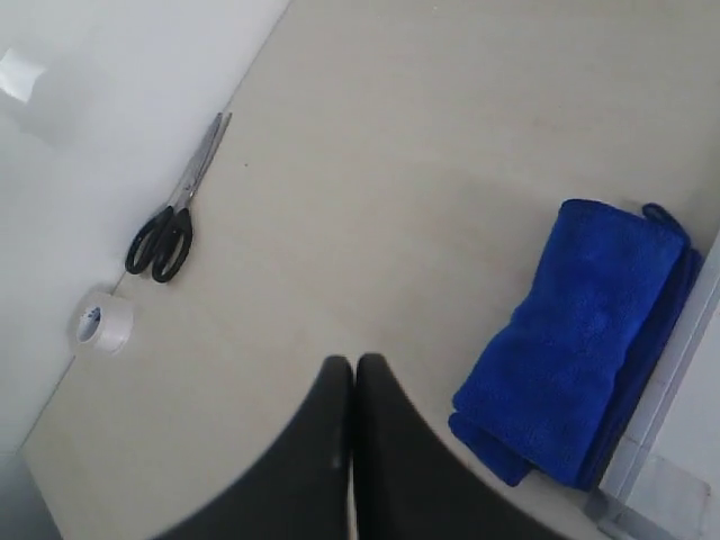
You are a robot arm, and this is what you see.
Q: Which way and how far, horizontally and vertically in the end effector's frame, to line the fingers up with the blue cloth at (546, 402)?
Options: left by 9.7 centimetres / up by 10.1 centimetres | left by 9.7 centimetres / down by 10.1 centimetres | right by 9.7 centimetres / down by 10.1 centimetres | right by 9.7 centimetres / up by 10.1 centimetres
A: right by 9.7 centimetres / down by 10.1 centimetres
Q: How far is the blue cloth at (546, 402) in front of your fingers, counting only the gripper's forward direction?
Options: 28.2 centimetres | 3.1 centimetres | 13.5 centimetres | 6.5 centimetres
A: 13.5 centimetres
